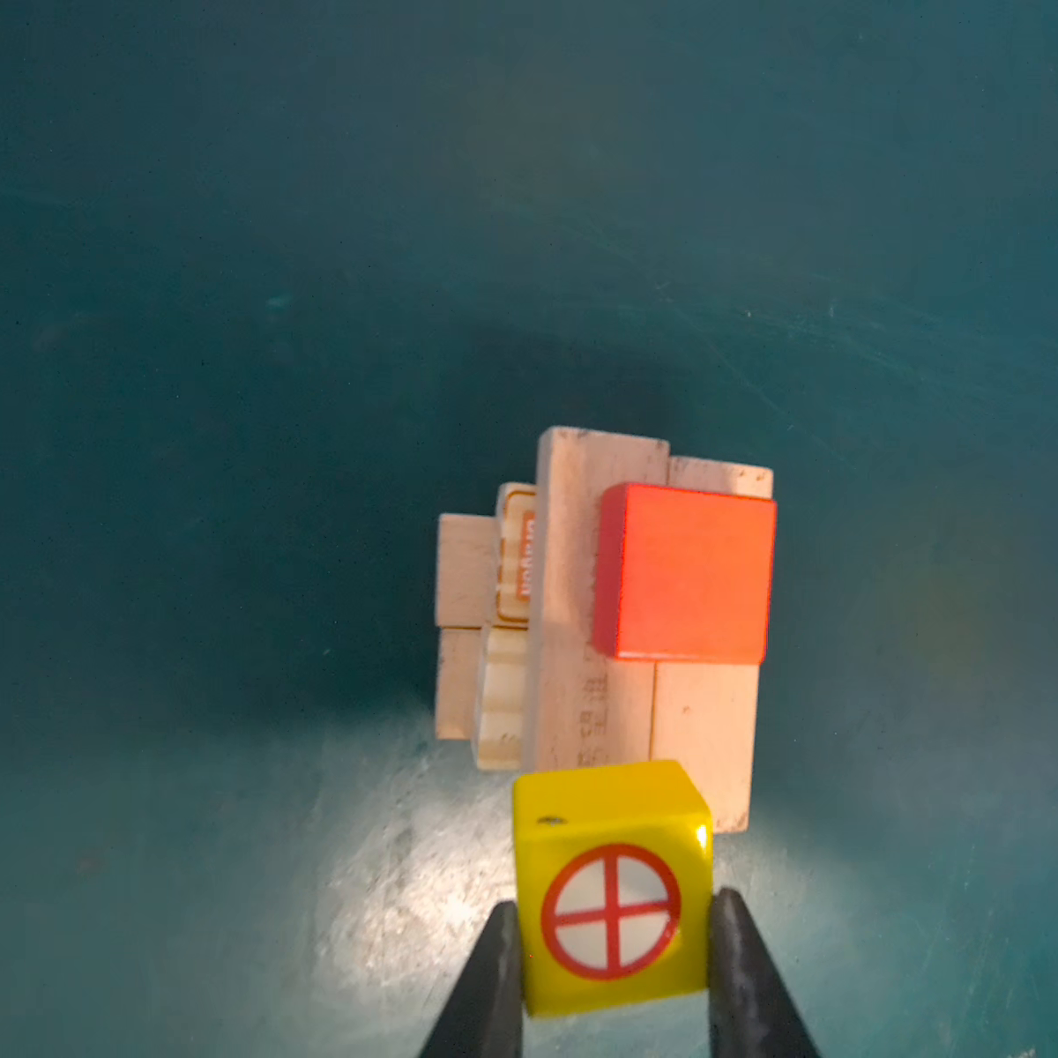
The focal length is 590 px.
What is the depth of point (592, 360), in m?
0.156
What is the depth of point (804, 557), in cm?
18.0
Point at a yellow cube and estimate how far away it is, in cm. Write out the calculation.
Pixel: (609, 828)
Endpoints: (518, 895), (712, 880)
Apparent span = sqrt((712 - 518)^2 + (895 - 880)^2) = 195 px
Real span ≈ 2.7 cm
Distance = focal length * real span / apparent span = 590 * 2.7 / 195 = 8.2 cm
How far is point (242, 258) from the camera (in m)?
0.131
